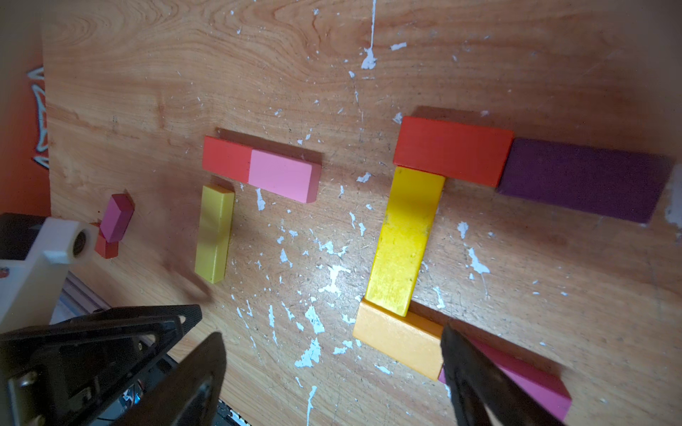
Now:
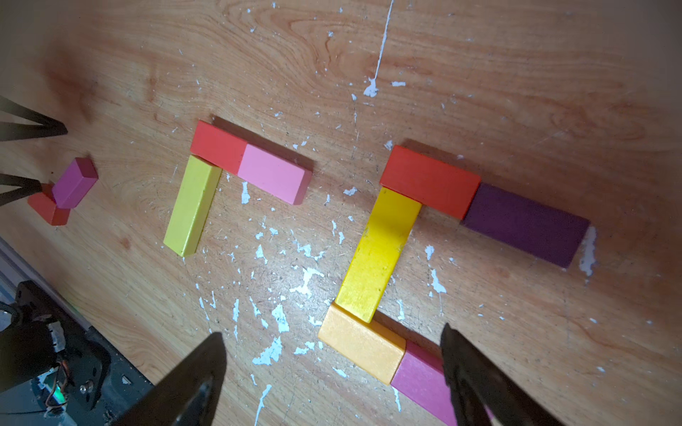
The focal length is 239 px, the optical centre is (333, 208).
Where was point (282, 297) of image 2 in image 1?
[313, 298]
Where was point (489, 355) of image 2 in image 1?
[553, 338]
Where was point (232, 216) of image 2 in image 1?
[252, 225]
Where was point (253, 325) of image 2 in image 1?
[290, 329]
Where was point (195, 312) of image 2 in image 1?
[235, 322]
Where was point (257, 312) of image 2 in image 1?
[291, 316]
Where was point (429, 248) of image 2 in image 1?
[462, 225]
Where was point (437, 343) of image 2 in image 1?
[486, 330]
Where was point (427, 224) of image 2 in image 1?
[456, 199]
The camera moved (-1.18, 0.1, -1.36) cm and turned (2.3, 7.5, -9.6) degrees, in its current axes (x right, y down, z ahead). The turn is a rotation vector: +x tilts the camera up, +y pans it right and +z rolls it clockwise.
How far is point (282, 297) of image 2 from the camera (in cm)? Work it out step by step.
In image 1: (313, 298)
Lens distortion: small
With the camera's turn undone = (313, 298) rotated by (-2.3, -7.5, 9.6) degrees = (264, 304)
Disparity in x = 264 − 282 = -18 px
Pixels from centre = 264 − 333 = -69 px
Depth = (focal length × move right − pixels from centre × move ahead) / disparity = (239 × (-1.18) − (-69) × (-1.36)) / (-18) = (-282.02 − 93.84) / (-18) = -375.86 / (-18) = 20.9 cm
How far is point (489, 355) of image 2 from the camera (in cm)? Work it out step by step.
In image 1: (553, 338)
Lens distortion: small, but non-square pixels can throw off triangulation
Estimated depth ≈ 16.3 cm
